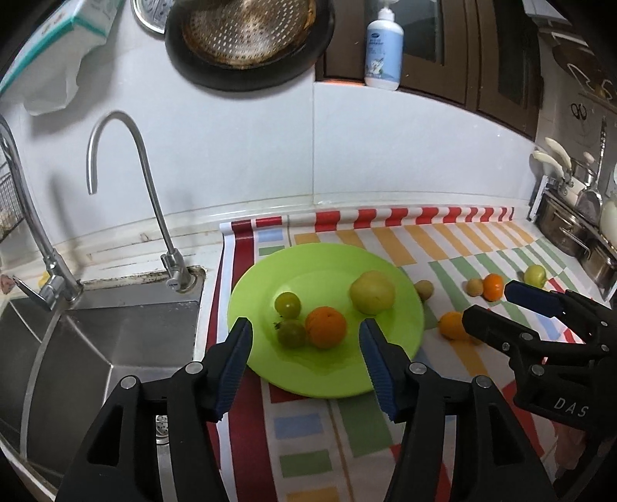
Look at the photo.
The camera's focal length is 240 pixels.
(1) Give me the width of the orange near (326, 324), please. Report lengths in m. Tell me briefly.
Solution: About 0.040 m across.
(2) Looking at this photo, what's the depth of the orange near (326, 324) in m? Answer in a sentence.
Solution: I'd estimate 0.217 m.
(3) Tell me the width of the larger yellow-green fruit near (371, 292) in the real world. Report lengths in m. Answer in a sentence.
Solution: It's about 0.049 m across.
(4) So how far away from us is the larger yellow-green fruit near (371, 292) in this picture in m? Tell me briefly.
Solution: 0.240 m, roughly.
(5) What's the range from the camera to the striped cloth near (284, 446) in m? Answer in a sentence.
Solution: It's roughly 0.154 m from the lens.
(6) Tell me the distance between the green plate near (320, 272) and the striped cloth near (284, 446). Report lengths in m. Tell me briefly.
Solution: Looks like 0.220 m.
